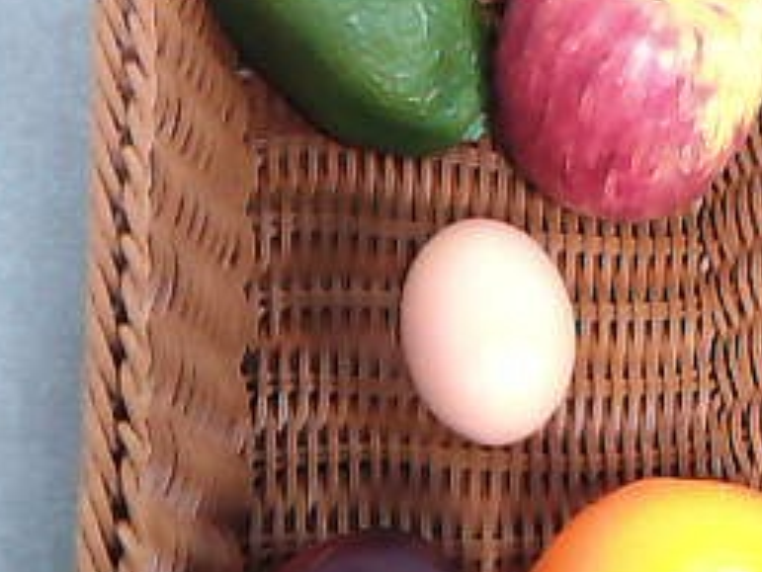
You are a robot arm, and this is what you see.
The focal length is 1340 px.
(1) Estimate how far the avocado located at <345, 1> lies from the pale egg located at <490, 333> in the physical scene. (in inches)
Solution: The distance is about 3.5 in.
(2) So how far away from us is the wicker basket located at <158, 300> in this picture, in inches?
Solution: I'd say 11.8 in.
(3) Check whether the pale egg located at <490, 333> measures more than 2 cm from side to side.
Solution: Yes.
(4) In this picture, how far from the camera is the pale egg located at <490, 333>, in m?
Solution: About 0.322 m.
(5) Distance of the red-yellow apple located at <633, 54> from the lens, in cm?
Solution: Its depth is about 32.2 cm.
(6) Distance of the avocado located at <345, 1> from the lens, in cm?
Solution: Approximately 32.8 cm.
